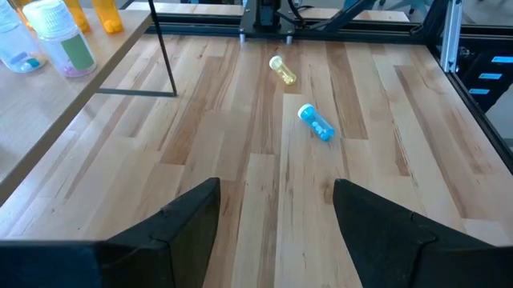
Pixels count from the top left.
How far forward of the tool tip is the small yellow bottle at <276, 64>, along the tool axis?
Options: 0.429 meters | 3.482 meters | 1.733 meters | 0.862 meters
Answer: 0.429 meters
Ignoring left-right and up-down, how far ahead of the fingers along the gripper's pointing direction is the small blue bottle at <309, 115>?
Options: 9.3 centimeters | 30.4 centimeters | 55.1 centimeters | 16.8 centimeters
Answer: 30.4 centimeters
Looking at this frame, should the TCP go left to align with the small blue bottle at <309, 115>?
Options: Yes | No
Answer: No
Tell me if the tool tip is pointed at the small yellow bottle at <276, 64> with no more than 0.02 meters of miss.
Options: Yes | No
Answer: No
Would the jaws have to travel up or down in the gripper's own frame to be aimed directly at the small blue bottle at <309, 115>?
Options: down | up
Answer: down
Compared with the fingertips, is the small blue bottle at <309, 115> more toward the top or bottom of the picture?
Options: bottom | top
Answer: top
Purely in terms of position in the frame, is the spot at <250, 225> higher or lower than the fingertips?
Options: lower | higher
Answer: lower
